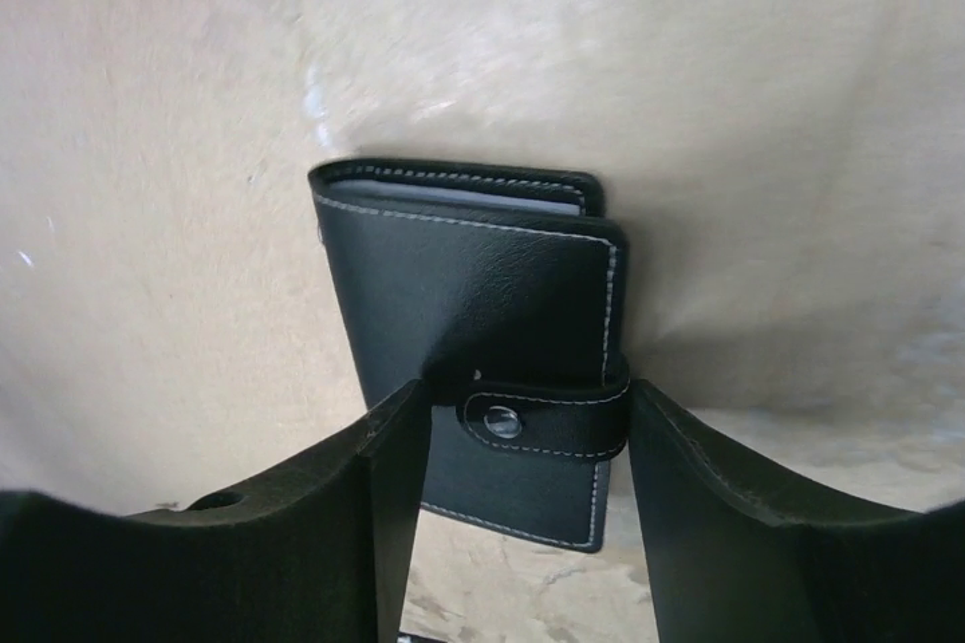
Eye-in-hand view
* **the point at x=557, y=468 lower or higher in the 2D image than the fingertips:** lower
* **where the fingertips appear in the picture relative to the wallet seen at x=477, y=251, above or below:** below
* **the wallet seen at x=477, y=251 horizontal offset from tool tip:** left: 1.1 cm
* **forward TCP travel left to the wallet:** 1.2 cm
